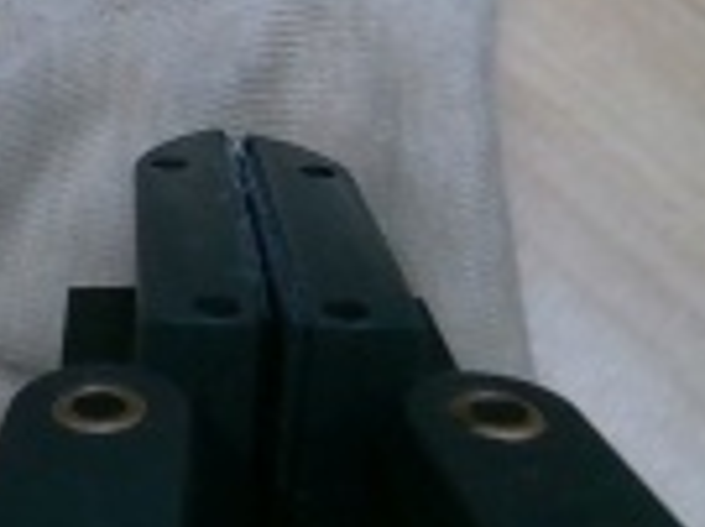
What's the z-distance of point (201,336) from the camera? Measure in inches. -> That's 2.8 inches.
Give me the depth of point (321,106). Measure in inches. -> 3.9 inches or so.
What depth would a depth sensor at the camera report for point (336,393)? Measure in inches. -> Looks like 2.9 inches.
Looking at this photo, is point (164,472) or point (577,49) farther from where the picture was taken? -> point (577,49)
